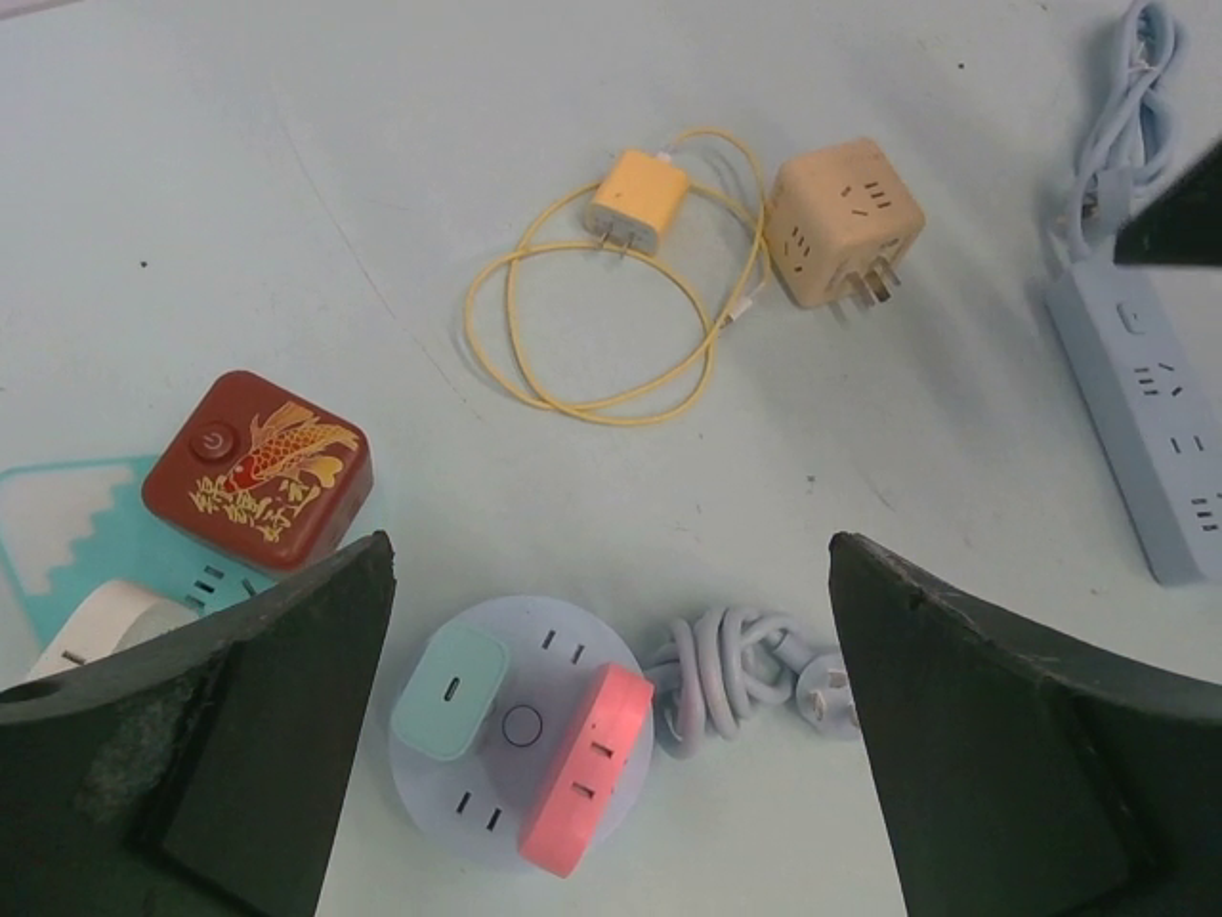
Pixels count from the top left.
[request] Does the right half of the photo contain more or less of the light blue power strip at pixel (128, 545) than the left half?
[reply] less
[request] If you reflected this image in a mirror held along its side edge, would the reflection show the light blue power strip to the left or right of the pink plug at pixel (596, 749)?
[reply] right
